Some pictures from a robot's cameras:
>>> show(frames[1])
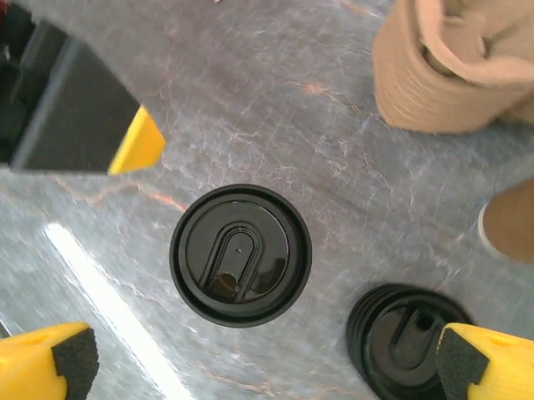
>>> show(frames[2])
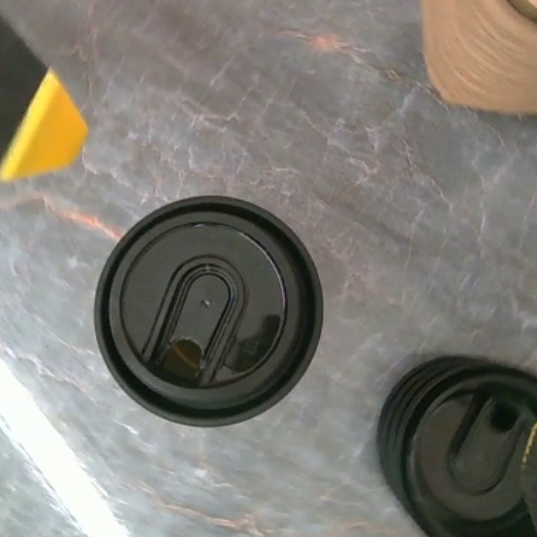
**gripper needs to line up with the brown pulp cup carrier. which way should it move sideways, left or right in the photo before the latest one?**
Right.

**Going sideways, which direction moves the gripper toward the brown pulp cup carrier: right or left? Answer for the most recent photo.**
Right.

